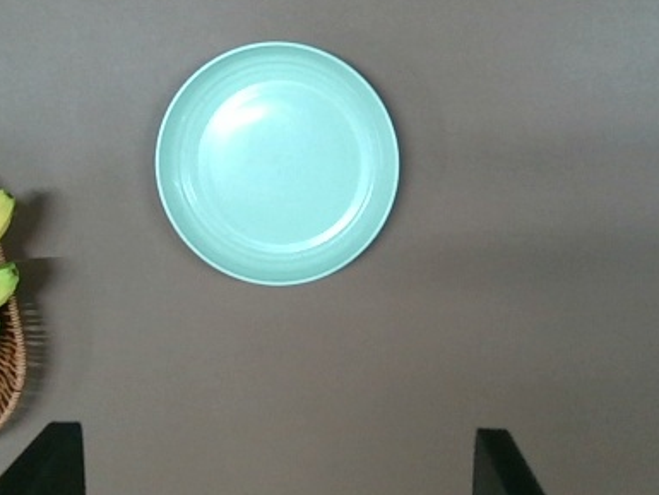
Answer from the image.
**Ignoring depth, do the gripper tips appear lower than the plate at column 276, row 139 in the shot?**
Yes

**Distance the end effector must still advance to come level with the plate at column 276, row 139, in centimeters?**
40.4 cm

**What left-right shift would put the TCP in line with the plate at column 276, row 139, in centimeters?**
Left: 2.9 cm

